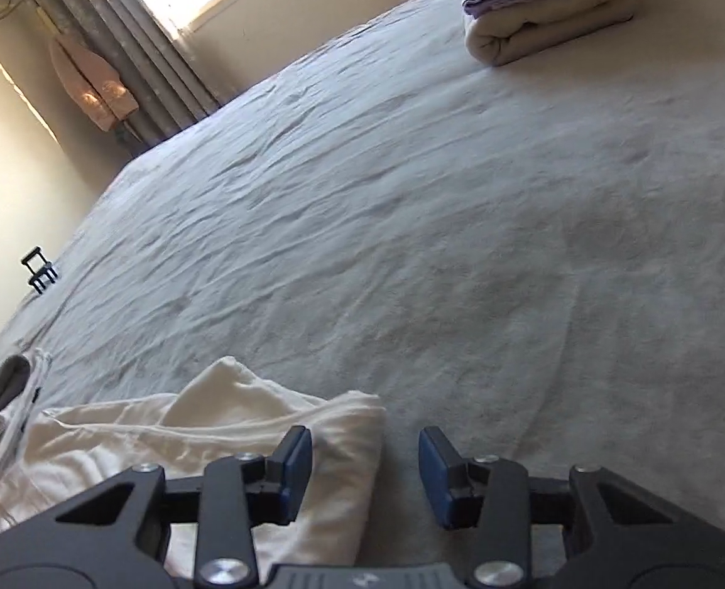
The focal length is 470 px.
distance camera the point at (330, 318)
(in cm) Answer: Approximately 25.6cm
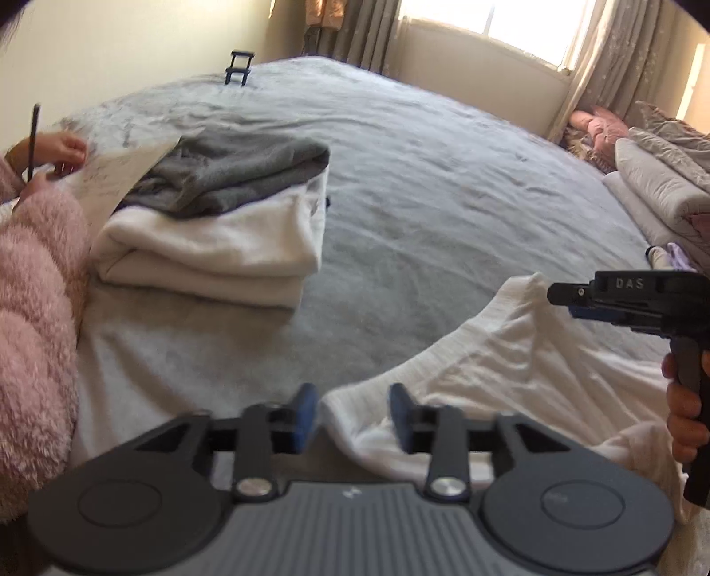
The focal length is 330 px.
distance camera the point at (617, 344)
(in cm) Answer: Approximately 28.3cm
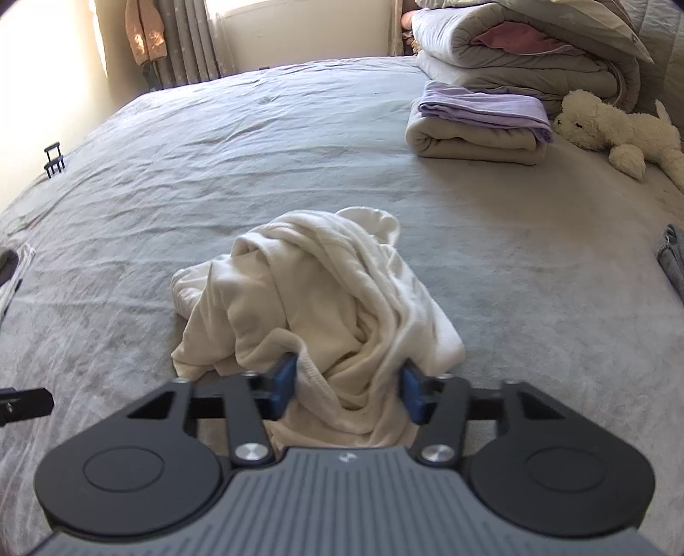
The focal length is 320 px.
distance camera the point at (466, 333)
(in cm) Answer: Approximately 20.3cm
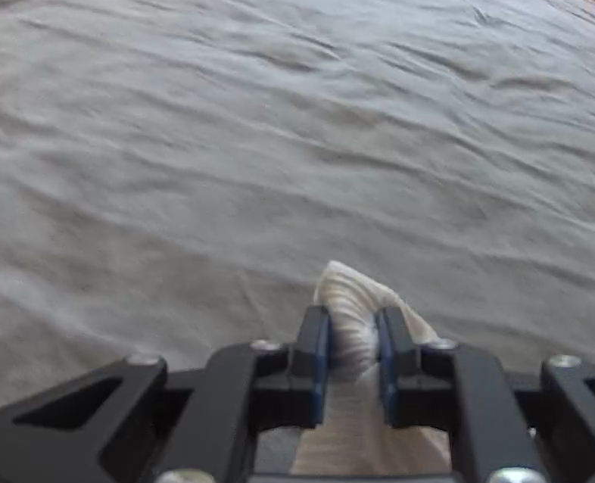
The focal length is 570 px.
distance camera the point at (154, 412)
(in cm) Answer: Approximately 8.9cm
